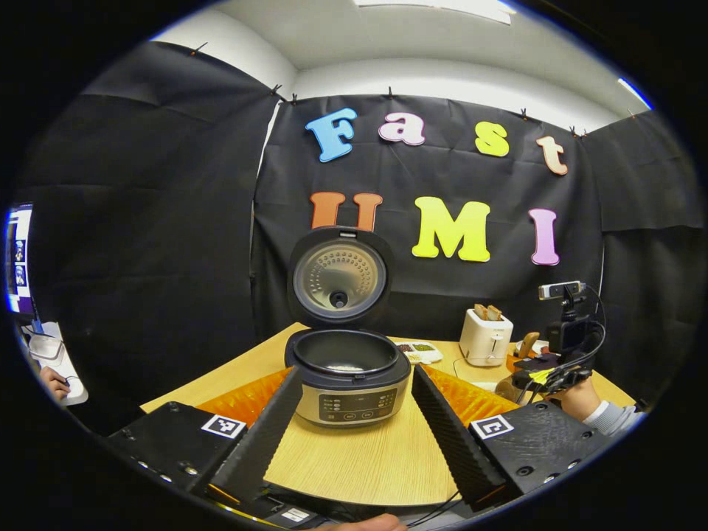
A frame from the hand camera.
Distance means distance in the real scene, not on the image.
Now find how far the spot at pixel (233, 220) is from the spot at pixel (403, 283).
about 0.755 metres
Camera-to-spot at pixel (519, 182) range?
about 0.792 metres
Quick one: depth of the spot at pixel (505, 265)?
about 0.810 metres
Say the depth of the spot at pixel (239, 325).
about 0.921 metres
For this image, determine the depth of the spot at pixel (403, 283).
about 0.902 metres
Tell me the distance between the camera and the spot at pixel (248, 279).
about 0.967 metres
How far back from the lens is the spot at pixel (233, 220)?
about 0.870 metres
